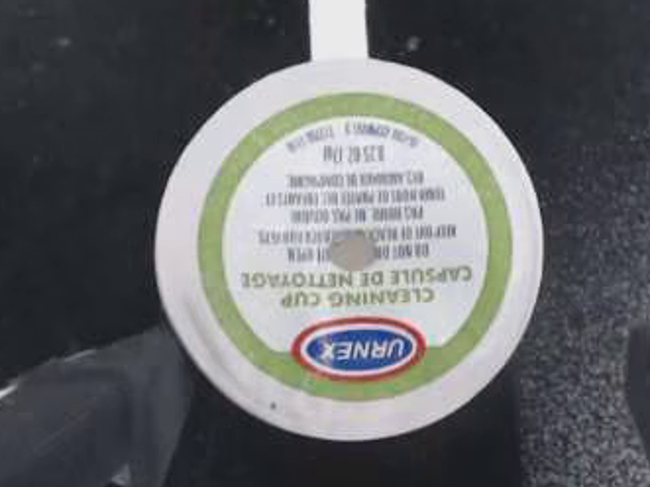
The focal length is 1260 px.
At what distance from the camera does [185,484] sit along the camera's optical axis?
0.650 feet

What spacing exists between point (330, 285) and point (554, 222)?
4.8 cm

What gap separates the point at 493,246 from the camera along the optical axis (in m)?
0.169

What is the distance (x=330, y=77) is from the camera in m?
0.174

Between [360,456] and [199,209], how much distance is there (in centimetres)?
5.0

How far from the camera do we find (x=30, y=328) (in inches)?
8.04

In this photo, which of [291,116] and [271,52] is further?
[271,52]

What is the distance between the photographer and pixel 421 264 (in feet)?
0.555

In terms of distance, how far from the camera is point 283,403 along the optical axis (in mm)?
167

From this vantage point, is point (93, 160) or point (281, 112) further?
point (93, 160)

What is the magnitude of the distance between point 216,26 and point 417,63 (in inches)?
1.32

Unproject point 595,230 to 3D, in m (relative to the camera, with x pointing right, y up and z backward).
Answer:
(0.044, 0.002, -0.200)

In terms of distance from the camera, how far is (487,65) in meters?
0.206

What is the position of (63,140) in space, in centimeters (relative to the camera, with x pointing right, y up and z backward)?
(-4.2, 1.7, -20.9)

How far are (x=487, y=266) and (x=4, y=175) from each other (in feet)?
0.280

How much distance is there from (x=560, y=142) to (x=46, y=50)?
0.281 feet

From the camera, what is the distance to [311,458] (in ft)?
0.647

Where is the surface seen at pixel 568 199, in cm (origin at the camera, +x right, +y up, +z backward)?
(3.9, 0.7, -20.1)

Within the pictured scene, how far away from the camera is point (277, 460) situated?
19.8 centimetres

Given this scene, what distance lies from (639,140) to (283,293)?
0.226 ft

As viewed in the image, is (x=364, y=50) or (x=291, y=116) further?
(x=364, y=50)
